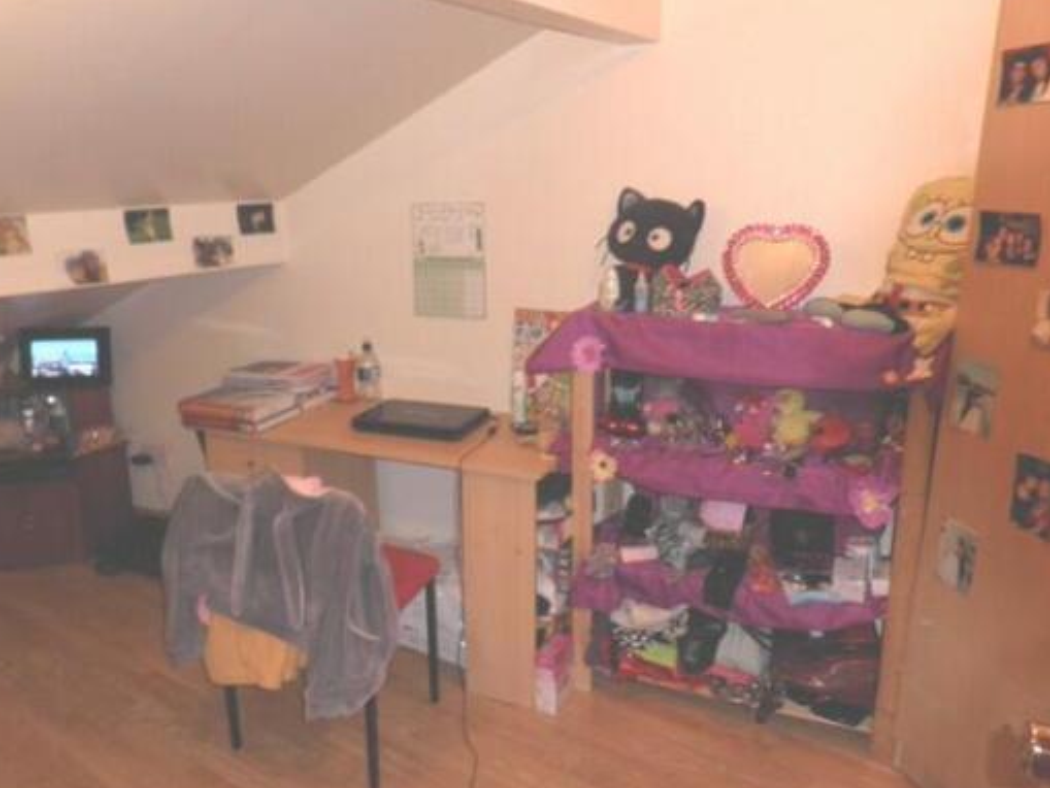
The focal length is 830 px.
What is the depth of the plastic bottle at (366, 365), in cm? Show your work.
Edge pixels: (368, 339), (368, 398)
True size ≈ 21.7 cm
Size in pixels = 398 - 339 = 59 px
Distance = focal length * true size / size in pixels = 830 * 21.7 / 59 = 305.3 cm
